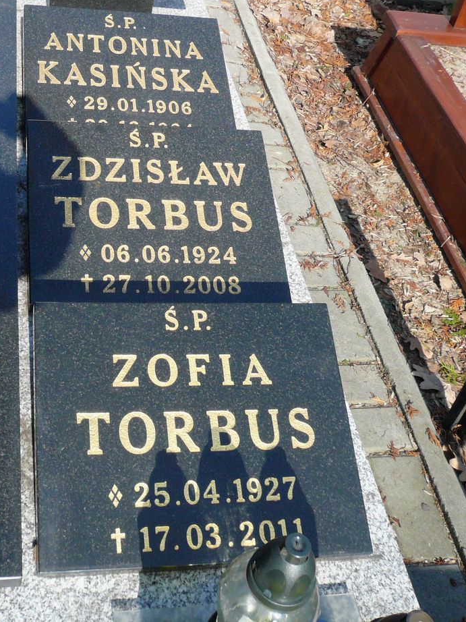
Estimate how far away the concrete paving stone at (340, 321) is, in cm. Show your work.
Opposite edges: (328, 290), (359, 362)
True size ≈ 16.5 cm
Size in pixels = sqrt((359 - 328)^2 + (362 - 290)^2) = 78 px
Focal length ≈ 820 px
Distance from the camera = focal length * true size / size in pixels = 820 * 16.5 / 78 = 173.5 cm
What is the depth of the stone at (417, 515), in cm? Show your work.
Opposite edges: (396, 457), (434, 562)
True size ≈ 19.5 cm
Size in pixels = sqrt((434 - 396)^2 + (562 - 457)^2) = 112 px
Distance from the camera = focal length * true size / size in pixels = 820 * 19.5 / 112 = 142.8 cm
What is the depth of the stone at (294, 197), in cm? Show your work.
Opposite edges: (282, 170), (301, 218)
True size ≈ 12.7 cm
Size in pixels = sqrt((301 - 282)^2 + (218 - 170)^2) = 52 px
Distance from the camera = focal length * true size / size in pixels = 820 * 12.7 / 52 = 200.3 cm
